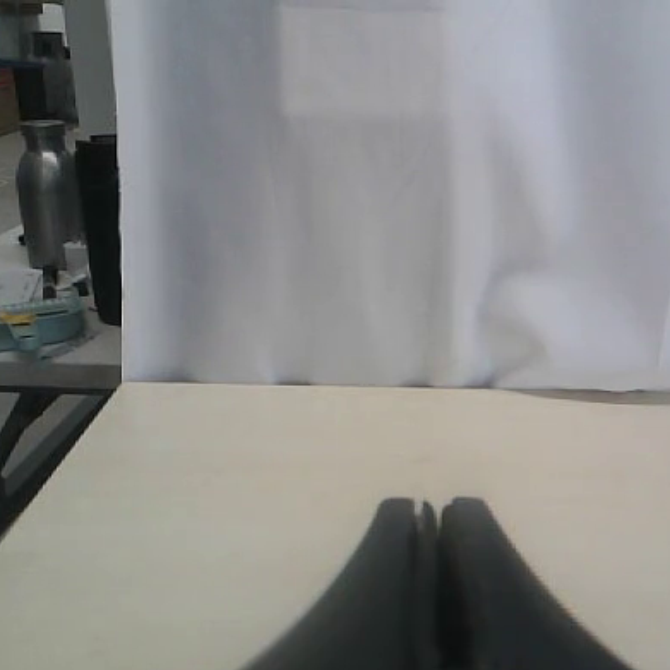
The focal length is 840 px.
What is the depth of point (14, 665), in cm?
42.6
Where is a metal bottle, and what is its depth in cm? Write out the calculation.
Location: (45, 172)
Edges: (39, 120), (56, 266)
Apparent size = √((56 − 39)² + (266 − 120)²) = 147 px
Physical size ≈ 18.0 cm
Depth = focal length × physical size ÷ apparent size = 840 × 18.0 ÷ 147 = 102.9 cm
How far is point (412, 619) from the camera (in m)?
0.083
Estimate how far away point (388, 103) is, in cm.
62.3
